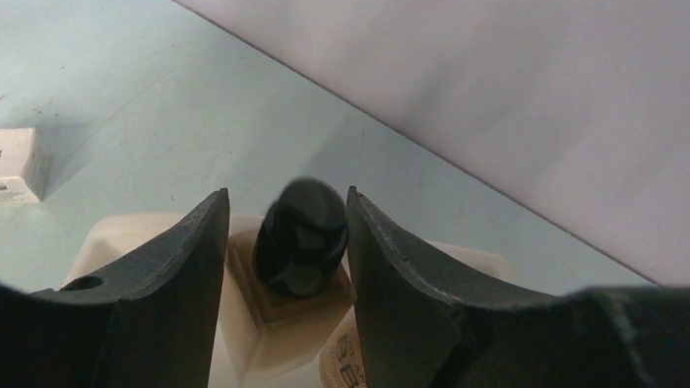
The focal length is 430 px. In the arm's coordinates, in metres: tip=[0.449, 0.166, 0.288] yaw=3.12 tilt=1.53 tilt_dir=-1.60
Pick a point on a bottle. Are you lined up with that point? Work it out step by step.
Bottle: pixel (288, 296)
Going straight down, the gripper lands at: (234, 356)
Error right in the picture ≈ 0.001 m
Error up in the picture ≈ -0.033 m, ignoring height (the point only appears above the landing spot because of the viewpoint)
Picture right, in the arm's axes = (cos(yaw), sin(yaw)) = (cos(3.12), sin(3.12)) = (-1.000, 0.022)
Picture up, in the arm's axes = (-sin(yaw), cos(yaw)) = (-0.022, -1.000)
Move = error right · picture right + error up · picture up = 0.001 · (-1.000, 0.022) + (-0.033) · (-0.022, -1.000) = (0.000, 0.033) m
New position = tip + move = (0.449, 0.166) + (0.000, 0.033) = (0.449, 0.199) m
Length of the move = √(0.000² + 0.033²) = 0.033 m
Lined up (within 0.02 m)? 0.033 ≥ 0.02, so no
